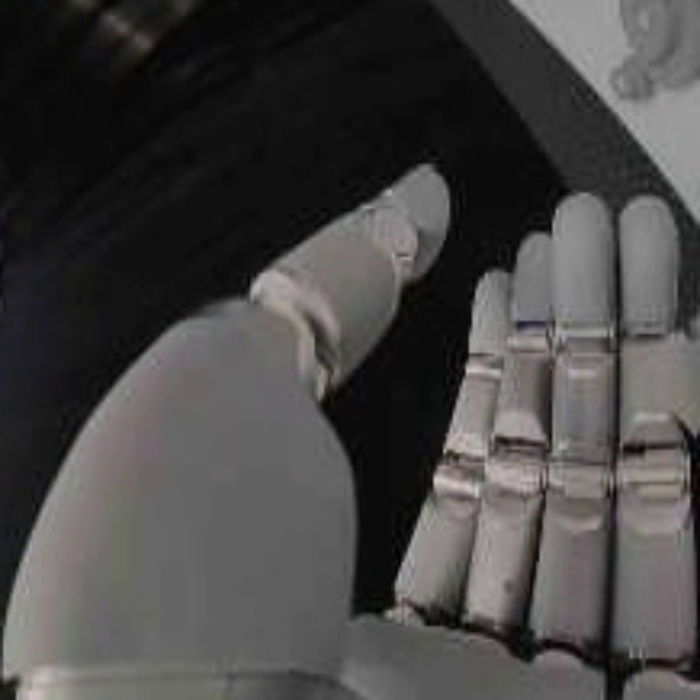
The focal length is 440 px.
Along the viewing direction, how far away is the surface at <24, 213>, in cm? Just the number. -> 122.6
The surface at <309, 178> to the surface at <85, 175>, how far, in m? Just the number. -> 0.874
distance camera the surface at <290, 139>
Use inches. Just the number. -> 46.7
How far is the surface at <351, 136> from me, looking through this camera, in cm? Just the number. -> 114.2
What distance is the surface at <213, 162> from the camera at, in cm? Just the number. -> 121.6
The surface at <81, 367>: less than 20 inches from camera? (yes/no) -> No.
